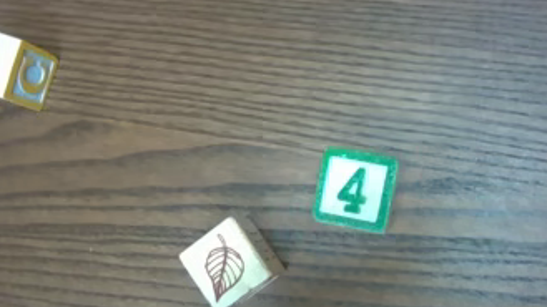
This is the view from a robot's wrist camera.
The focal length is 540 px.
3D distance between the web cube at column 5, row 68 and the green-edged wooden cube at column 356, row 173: 173mm
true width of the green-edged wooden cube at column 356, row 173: 28mm
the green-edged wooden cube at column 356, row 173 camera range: 210mm
